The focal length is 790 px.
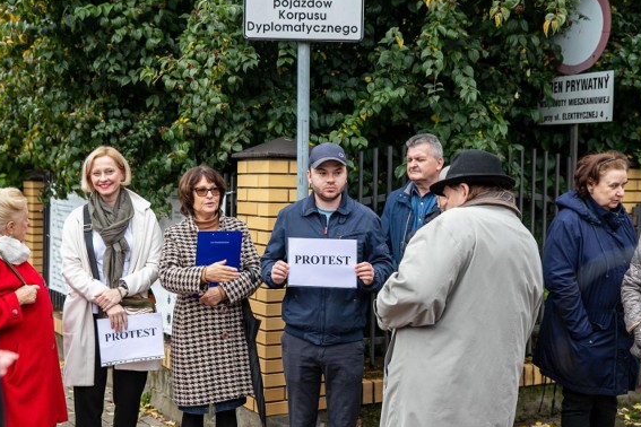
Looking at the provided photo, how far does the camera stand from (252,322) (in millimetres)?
4623

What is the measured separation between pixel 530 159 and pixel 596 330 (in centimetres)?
229

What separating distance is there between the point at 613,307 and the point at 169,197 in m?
3.50

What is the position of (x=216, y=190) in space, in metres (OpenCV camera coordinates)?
(-0.61, -0.14, 4.62)

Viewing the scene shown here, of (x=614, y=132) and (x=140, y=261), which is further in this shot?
(x=614, y=132)

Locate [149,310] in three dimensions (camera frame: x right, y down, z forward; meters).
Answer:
(-1.02, 0.58, 4.70)

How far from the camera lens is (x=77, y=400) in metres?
4.65

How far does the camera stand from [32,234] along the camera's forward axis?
9.40m

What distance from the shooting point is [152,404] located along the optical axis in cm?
671

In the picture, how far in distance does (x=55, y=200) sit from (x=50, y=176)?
0.90ft

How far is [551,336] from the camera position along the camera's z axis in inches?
183

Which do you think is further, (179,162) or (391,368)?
(179,162)

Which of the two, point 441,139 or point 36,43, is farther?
point 36,43

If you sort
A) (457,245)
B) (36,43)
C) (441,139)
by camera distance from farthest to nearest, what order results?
(36,43) > (441,139) > (457,245)

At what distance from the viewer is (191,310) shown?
4.54 metres

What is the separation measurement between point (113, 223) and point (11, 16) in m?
3.41

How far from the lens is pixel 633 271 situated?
4.51m

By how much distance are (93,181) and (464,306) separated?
2.46m

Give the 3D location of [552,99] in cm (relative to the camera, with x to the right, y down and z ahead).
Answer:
(181, -89, 621)

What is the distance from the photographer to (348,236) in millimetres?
4416

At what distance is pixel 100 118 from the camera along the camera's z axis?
21.9 ft

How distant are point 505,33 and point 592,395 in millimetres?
2811

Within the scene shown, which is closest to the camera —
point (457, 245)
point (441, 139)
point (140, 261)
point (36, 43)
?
point (457, 245)
